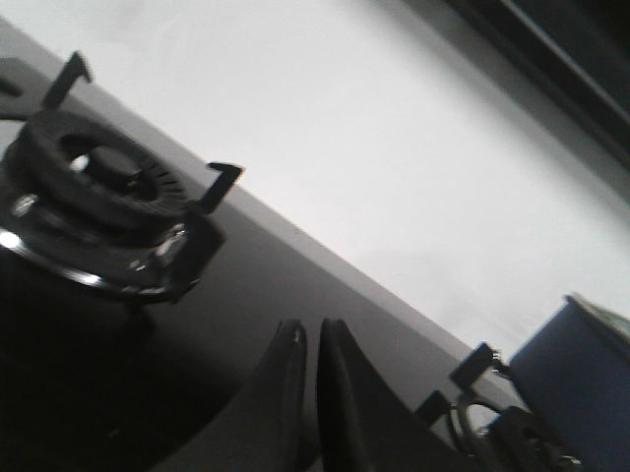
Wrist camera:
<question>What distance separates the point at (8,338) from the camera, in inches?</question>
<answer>7.9 inches</answer>
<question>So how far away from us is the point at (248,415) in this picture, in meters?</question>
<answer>0.073 meters</answer>
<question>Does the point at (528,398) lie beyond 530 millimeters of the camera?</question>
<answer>no</answer>
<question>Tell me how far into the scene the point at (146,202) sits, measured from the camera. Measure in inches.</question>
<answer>12.0 inches</answer>
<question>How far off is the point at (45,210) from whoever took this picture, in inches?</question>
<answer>10.4 inches</answer>
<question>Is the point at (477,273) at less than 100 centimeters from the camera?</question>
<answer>yes</answer>
